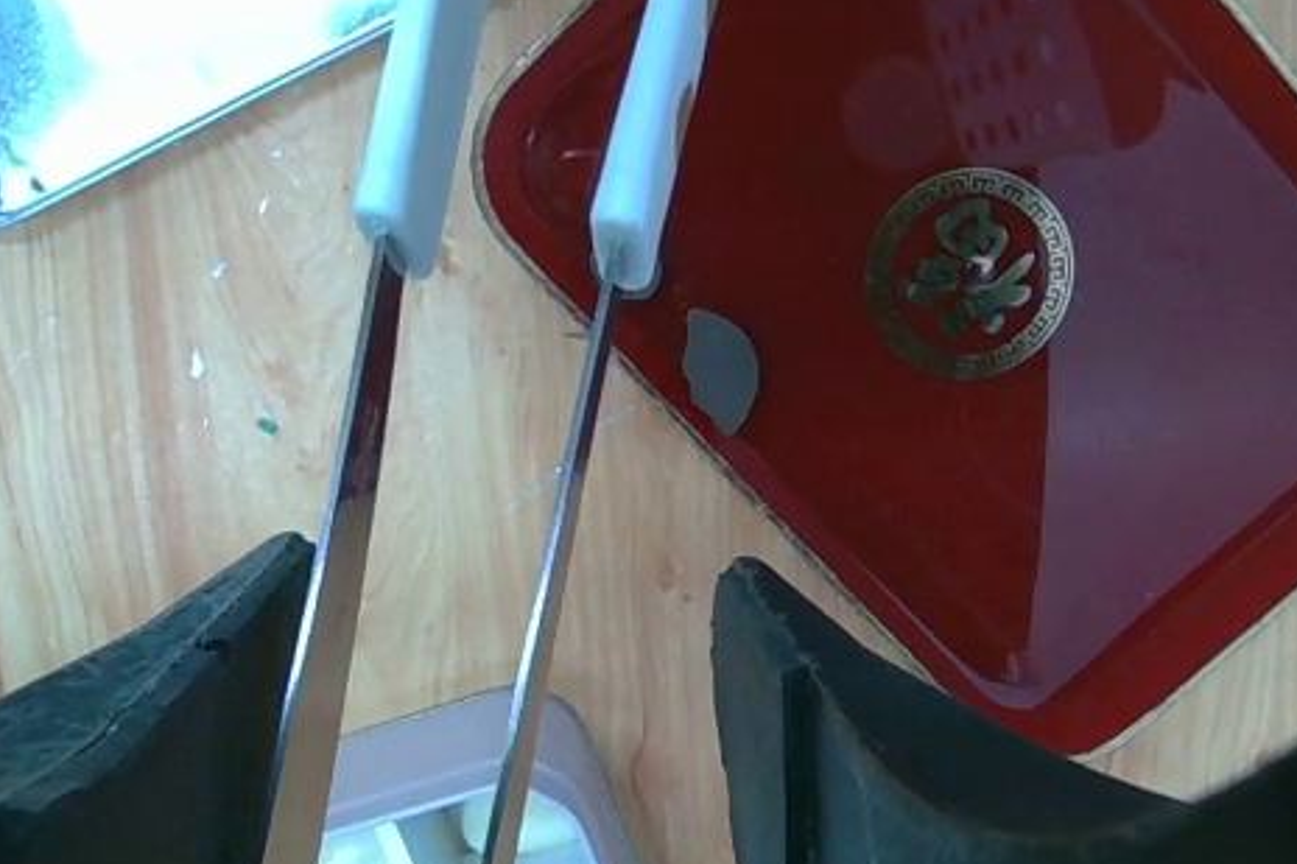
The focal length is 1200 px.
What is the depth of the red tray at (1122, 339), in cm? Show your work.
True span ≈ 16.8 cm
Edges: (725, 462), (1245, 29)
Span in pixels = √((1245 - 725)² + (462 - 29)²) = 677 px
Depth = focal length · true span / span in pixels = 1200 · 16.8 / 677 = 29.8 cm
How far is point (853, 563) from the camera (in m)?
0.33
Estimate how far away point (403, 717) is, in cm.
34.5
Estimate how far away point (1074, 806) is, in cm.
6.9
